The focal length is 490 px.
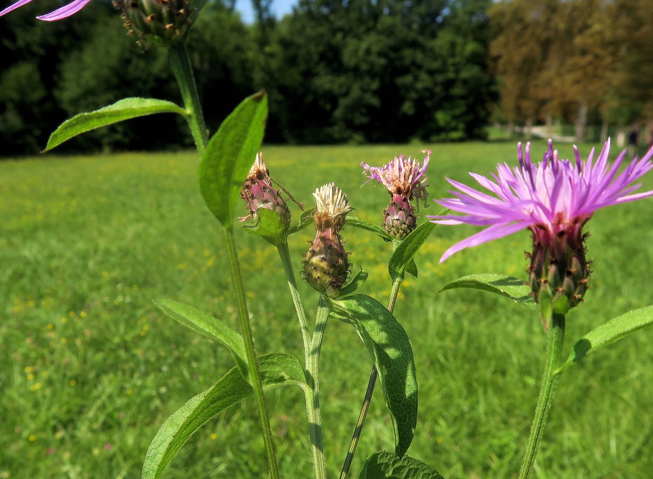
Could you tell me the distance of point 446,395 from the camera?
2.76 m

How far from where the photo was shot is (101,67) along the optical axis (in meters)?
20.3

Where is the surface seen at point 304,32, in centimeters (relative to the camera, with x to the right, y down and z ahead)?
(-132, -1265, 3005)

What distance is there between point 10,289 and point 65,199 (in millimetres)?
5123

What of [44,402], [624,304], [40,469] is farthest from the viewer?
[624,304]

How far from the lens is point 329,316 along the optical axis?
65cm

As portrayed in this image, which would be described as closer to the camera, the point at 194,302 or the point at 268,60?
the point at 194,302

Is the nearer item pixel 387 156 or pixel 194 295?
pixel 194 295

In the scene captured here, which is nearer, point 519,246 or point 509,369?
point 509,369

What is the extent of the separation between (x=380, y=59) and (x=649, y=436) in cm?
2879

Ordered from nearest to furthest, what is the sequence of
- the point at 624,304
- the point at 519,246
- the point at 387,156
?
the point at 624,304
the point at 519,246
the point at 387,156

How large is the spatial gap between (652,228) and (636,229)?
0.27 m

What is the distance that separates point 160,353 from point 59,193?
7.84m

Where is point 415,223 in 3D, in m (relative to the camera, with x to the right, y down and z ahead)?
(0.16, -0.03, 0.85)

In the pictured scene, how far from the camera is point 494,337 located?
10.8 feet

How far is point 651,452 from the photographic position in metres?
2.26

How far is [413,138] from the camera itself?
102ft

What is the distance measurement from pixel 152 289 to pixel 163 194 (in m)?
5.17

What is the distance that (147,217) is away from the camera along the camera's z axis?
729 cm

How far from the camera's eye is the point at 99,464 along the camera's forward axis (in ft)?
7.69

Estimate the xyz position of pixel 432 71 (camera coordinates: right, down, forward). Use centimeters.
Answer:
(667, -1046, 3011)

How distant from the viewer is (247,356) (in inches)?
17.5

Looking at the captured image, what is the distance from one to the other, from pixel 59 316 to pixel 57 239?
9.18ft
